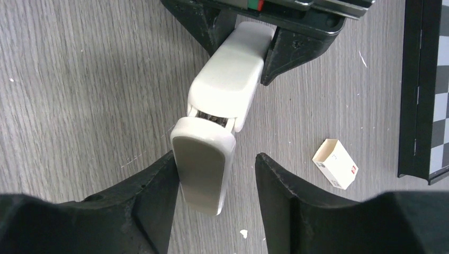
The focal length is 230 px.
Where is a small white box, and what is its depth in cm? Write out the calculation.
Location: (332, 160)
Endpoints: (324, 174), (348, 154)
Apparent size = √((348 - 324)² + (174 - 154)²) = 31 px
True size ≈ 3.5 cm
Distance = focal length · true size / apparent size = 230 · 3.5 / 31 = 26.0 cm
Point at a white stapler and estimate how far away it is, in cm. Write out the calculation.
Location: (225, 84)
Endpoints: (187, 105), (244, 122)
Apparent size = √((244 - 187)² + (122 - 105)²) = 59 px
True size ≈ 2.8 cm
Distance = focal length · true size / apparent size = 230 · 2.8 / 59 = 10.9 cm
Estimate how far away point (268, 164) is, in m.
0.117
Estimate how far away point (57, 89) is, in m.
0.135
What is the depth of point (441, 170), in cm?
32.3
